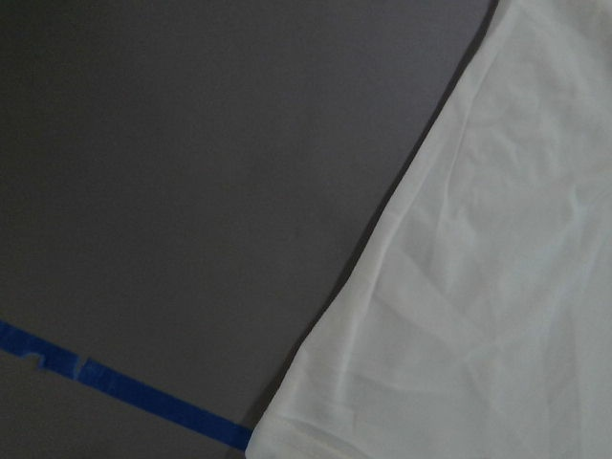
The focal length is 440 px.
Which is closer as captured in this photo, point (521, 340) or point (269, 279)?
point (269, 279)

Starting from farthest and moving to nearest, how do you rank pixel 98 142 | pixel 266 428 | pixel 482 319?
pixel 482 319
pixel 266 428
pixel 98 142

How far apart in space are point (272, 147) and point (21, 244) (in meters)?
0.105

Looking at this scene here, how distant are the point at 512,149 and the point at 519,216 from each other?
32 mm

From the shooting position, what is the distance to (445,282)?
210mm

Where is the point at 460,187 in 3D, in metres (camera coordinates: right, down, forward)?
(0.072, -0.021, 0.208)

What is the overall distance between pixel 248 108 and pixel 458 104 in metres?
0.097

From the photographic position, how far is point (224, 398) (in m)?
0.192

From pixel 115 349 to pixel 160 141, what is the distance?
8.6 cm

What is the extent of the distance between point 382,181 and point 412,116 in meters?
0.032

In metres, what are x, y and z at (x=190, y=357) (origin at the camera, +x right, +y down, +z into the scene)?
(-0.049, 0.053, 0.187)

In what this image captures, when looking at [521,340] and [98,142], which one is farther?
[521,340]

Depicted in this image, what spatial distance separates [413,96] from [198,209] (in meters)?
0.107

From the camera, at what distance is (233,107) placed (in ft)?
0.601

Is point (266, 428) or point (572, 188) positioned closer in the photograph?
point (266, 428)

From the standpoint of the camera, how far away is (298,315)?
7.72 inches

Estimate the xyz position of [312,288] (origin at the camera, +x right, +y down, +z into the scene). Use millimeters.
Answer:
(3, 25, 197)

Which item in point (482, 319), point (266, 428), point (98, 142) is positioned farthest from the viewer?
point (482, 319)

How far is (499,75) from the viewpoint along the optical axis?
0.682 feet

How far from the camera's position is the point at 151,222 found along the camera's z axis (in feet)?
0.590

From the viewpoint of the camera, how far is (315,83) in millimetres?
189

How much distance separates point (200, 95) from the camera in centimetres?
18.0

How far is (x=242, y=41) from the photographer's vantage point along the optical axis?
7.15 inches
